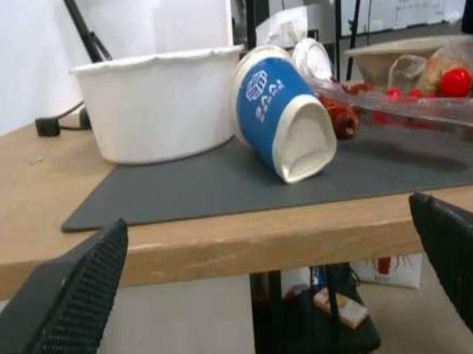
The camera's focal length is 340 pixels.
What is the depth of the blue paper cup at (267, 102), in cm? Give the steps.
Physical size ≈ 12.2 cm
Opposite edges: (240, 62), (315, 173)
Size in pixels = sqrt((315 - 240)^2 + (173 - 62)^2) = 134 px
Distance = focal length * physical size / size in pixels = 340 * 12.2 / 134 = 31.0 cm
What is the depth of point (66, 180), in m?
0.380
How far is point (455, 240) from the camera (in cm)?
9.4
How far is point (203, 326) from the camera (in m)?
0.995
